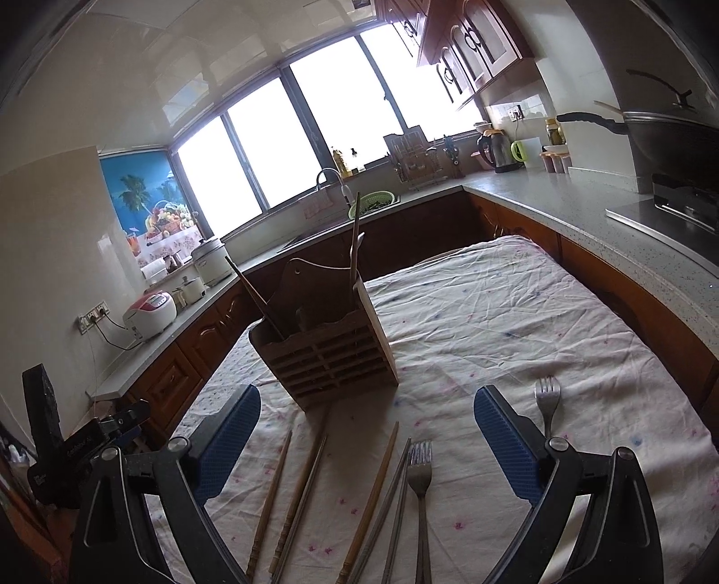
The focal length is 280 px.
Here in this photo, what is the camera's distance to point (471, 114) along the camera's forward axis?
64.21 inches

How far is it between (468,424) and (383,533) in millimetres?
136

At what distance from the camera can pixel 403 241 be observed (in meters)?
1.47

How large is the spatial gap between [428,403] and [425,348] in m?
0.10

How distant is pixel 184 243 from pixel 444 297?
7.884 feet

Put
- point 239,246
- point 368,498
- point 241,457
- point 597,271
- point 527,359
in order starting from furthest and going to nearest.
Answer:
point 239,246 > point 597,271 > point 241,457 > point 527,359 > point 368,498

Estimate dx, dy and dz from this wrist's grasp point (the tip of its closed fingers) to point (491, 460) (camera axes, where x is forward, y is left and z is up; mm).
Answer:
(74, -112, -100)

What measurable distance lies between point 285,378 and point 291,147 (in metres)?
2.22

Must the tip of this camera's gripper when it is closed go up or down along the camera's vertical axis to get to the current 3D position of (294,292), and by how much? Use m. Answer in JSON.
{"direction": "up", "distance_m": 0.057}

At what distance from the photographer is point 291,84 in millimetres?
1668

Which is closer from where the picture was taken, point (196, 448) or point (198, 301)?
point (196, 448)

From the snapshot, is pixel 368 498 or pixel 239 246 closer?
pixel 368 498

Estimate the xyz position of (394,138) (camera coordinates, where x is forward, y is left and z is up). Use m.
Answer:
(1.581, -0.194, 1.130)

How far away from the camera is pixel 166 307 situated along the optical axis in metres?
1.21

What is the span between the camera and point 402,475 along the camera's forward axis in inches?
9.09

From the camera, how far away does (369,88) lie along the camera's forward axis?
1.67m

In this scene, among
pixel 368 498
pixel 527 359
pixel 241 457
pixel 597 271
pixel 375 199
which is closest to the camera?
pixel 368 498

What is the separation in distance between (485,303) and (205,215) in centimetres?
272.9

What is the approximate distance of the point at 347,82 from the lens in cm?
165.3

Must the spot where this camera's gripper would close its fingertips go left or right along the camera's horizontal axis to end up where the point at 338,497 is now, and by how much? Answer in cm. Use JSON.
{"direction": "left", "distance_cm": 2.8}

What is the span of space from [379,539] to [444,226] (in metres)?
1.43

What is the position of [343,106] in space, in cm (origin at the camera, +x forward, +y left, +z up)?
(176.1, 17.0, 160.1)

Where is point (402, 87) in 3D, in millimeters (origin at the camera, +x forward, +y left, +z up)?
(1636, -288, 1718)

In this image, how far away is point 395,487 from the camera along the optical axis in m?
0.22

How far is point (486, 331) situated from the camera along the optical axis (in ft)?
1.18

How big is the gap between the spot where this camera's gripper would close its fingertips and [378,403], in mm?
219

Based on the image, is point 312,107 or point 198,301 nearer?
point 198,301
